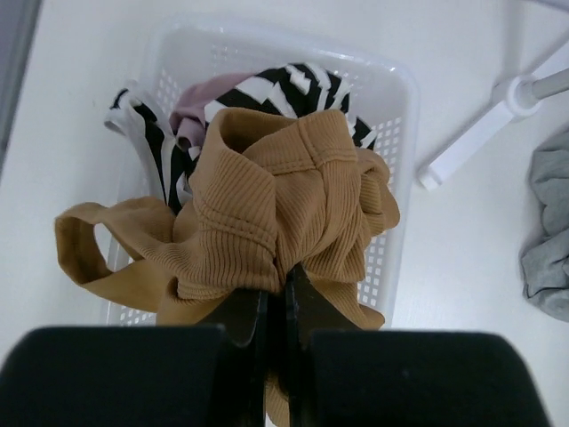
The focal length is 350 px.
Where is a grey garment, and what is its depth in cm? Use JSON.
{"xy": [546, 261], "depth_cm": 45.0}
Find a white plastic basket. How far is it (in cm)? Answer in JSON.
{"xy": [196, 48], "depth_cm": 33.2}
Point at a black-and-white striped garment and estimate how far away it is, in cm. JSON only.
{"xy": [293, 91], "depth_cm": 30.4}
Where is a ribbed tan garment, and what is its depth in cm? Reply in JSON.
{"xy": [287, 195], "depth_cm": 12.2}
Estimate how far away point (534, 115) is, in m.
0.482
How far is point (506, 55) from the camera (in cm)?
47.7
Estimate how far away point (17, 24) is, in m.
0.409
